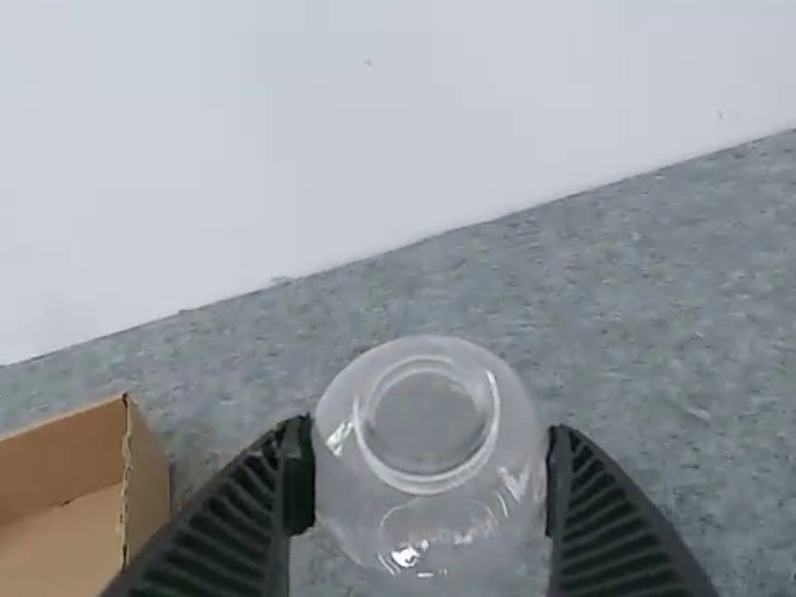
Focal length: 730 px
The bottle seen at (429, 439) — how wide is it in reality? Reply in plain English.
In reality, the bottle seen at (429, 439) is 39 millimeters wide.
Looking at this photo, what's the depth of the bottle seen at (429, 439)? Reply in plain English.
Measured from the camera, the bottle seen at (429, 439) is 124 millimeters away.
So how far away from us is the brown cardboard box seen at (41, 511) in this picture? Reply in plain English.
Measured from the camera, the brown cardboard box seen at (41, 511) is 386 millimeters away.
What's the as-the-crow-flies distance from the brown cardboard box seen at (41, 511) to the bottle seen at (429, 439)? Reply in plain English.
The vector from the brown cardboard box seen at (41, 511) to the bottle seen at (429, 439) has a length of 348 millimeters.
